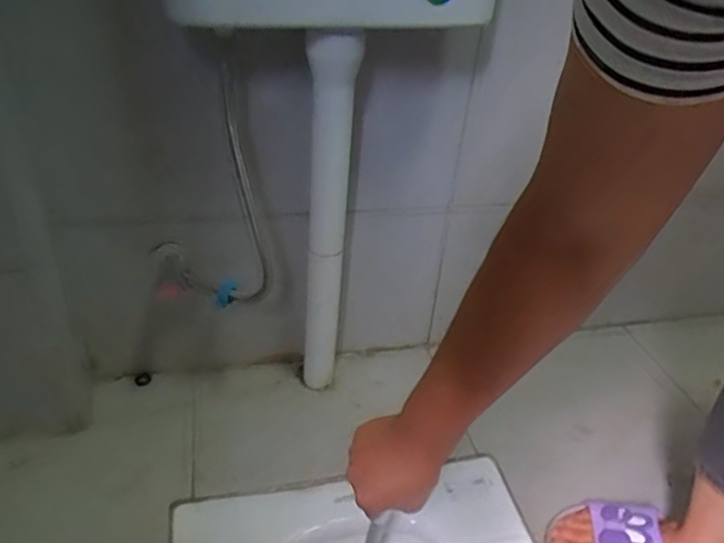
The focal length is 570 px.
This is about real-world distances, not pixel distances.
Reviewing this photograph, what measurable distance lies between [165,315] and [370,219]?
1.150 feet

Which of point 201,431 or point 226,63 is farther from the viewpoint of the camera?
point 201,431

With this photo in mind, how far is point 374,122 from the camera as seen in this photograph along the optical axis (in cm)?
74.4

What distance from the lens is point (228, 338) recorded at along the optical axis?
3.050 ft

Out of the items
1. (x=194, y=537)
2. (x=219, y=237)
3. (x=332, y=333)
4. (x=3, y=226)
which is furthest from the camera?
(x=332, y=333)

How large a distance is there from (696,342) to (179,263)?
0.889m

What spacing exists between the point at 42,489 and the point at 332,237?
0.499m

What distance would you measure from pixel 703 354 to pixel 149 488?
92.9cm

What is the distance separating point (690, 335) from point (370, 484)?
2.596 feet

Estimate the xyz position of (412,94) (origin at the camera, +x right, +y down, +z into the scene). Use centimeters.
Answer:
(6.6, -23.2, 75.1)

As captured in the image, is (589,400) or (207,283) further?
(589,400)

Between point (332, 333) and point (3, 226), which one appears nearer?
point (3, 226)

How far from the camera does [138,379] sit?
92.1 centimetres

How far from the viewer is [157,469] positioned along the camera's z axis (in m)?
0.795

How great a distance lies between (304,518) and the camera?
29.40 inches

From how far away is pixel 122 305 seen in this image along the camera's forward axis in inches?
32.75

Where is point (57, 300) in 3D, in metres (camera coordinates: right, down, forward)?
(-0.405, 0.038, 0.762)

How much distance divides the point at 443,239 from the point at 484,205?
0.272ft

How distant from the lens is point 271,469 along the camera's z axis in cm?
80.4

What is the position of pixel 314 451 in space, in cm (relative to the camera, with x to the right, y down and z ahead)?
(-6.9, 26.1, 83.5)

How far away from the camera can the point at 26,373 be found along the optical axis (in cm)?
82.9

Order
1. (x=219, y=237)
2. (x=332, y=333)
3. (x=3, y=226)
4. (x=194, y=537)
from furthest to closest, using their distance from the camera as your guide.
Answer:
(x=332, y=333)
(x=219, y=237)
(x=194, y=537)
(x=3, y=226)

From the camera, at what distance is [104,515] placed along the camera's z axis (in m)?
0.734
